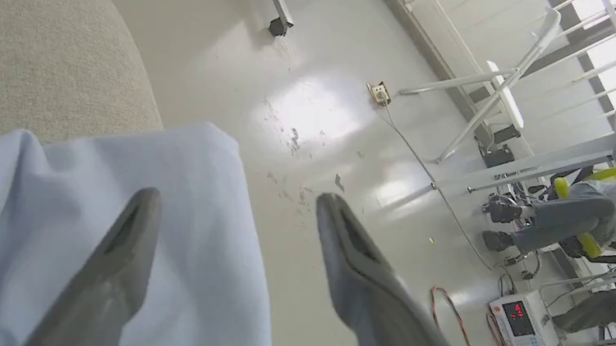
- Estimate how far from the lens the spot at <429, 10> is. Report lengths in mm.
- 3111 mm
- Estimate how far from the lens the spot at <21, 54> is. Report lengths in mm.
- 224 mm
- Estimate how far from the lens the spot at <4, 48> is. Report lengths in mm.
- 214 mm
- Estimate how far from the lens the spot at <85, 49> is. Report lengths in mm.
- 279 mm
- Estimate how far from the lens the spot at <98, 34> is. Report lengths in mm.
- 300 mm
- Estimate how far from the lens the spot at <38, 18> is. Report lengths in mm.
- 248 mm
